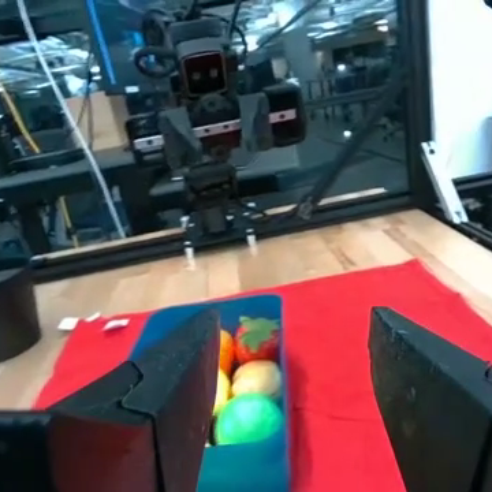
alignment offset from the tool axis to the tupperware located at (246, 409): 18 mm left, 145 mm down
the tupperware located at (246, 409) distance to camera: 296 mm
